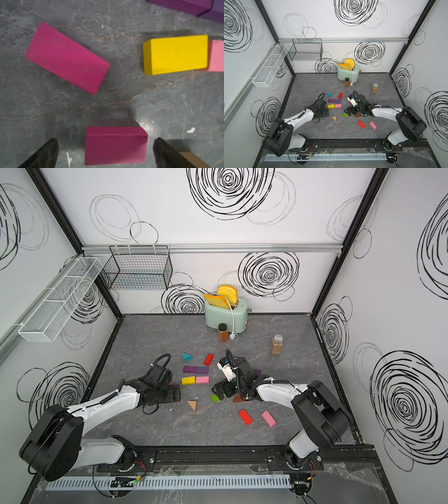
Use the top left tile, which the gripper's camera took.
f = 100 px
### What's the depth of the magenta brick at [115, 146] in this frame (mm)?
98 mm

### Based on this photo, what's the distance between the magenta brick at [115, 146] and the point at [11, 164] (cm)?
10.0 cm

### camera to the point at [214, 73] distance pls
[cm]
13.3 cm

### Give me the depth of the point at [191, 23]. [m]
0.118 m

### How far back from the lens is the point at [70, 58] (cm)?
8.0 cm

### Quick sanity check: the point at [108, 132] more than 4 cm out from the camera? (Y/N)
Y

